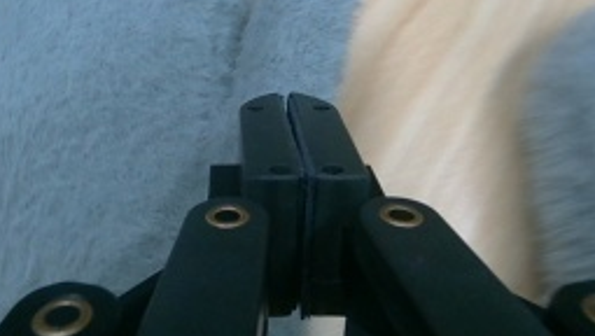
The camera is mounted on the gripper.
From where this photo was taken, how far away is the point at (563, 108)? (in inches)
6 inches from the camera.
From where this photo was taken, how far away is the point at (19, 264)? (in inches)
5 inches from the camera.
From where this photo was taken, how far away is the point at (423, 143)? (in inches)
6 inches from the camera.
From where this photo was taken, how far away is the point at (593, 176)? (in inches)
5 inches from the camera.
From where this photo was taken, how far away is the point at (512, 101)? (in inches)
7 inches from the camera.
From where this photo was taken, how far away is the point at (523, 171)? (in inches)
6 inches from the camera.
